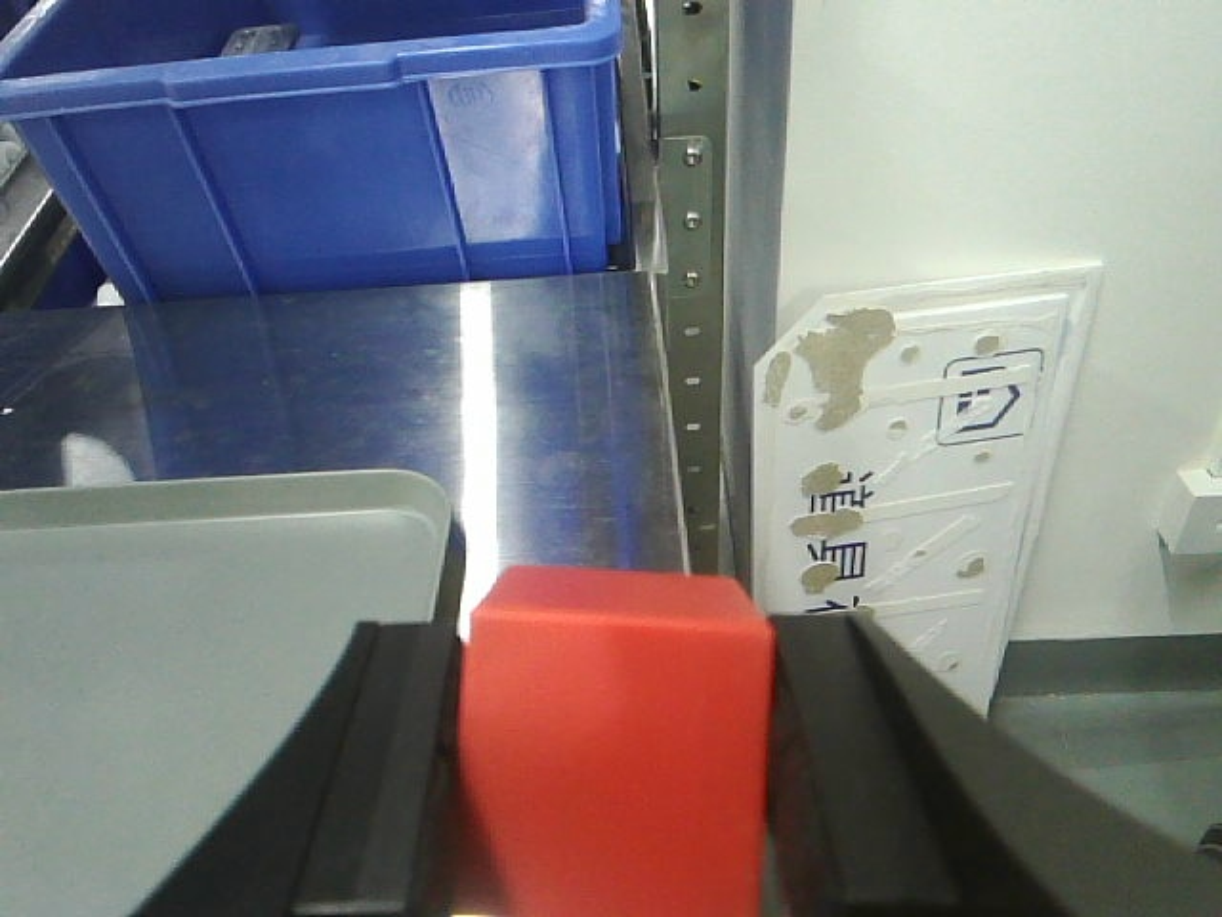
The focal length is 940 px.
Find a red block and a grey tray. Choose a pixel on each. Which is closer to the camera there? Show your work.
Red block: pixel (615, 736), depth ~ 9.5 cm
Grey tray: pixel (191, 631), depth ~ 38.8 cm
Depths: 9.5 < 38.8
Answer: red block
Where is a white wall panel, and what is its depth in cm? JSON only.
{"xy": [917, 478], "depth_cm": 94.2}
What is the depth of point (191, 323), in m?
0.60
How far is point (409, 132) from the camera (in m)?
0.57
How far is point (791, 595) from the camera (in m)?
1.02
